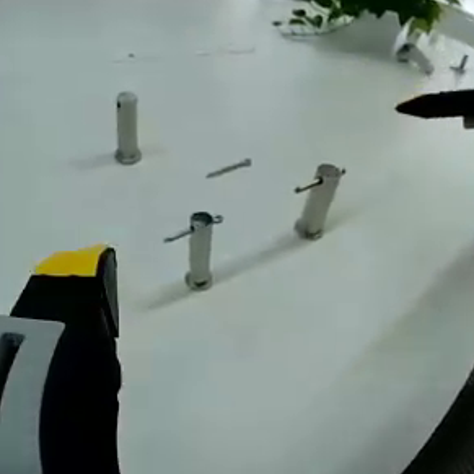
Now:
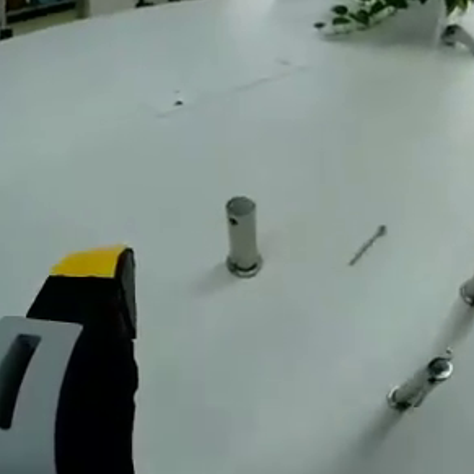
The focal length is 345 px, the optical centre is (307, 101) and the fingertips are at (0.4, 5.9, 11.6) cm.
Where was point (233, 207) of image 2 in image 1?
[121, 100]
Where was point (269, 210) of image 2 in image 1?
[167, 137]
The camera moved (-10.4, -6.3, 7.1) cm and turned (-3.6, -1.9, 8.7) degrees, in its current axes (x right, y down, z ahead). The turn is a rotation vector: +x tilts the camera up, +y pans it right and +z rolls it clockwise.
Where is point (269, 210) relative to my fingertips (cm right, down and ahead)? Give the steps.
Same point in image 1: (167, 137)
Lens distortion: too large to triangulate
Estimated depth: about 29.0 cm
Right of the camera: about -3.3 cm
Down from the camera: about 9.5 cm
From the fingertips = (right, down, depth) - fingertips = (-3.3, 9.5, 29.0) - (0.4, 5.9, 11.6) = (-3.7, 3.6, 17.4) cm
Would the fingertips close on that exact spot? no
